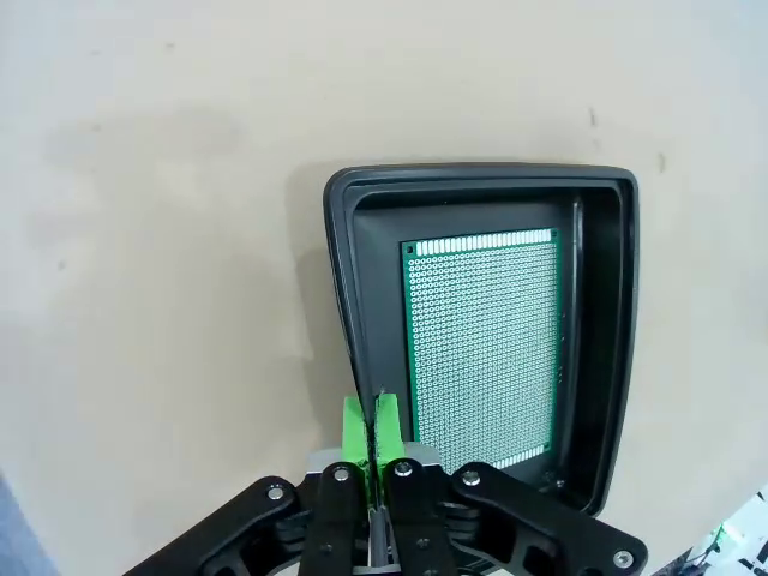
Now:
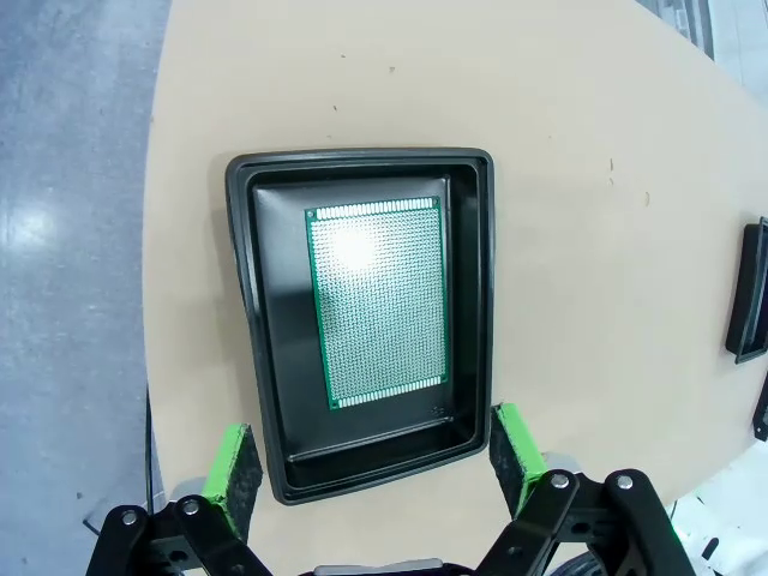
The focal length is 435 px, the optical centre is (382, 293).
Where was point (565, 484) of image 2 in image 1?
on the gripper
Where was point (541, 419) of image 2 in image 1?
hidden
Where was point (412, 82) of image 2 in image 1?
[203, 53]
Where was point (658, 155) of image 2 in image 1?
[671, 94]
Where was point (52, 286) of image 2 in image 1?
hidden
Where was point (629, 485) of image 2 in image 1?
on the gripper
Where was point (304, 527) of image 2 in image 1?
out of view
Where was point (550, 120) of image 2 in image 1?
[469, 58]
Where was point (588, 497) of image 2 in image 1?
on the gripper
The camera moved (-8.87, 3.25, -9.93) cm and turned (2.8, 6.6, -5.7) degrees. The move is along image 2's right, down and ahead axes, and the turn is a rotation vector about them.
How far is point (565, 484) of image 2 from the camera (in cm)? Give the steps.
Match in image 1: it moves with the camera, so can't triangulate
Estimated depth ~ 9.7 cm
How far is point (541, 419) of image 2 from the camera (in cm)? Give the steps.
Match in image 1: hidden, so can't triangulate
Estimated depth ~ 32.1 cm
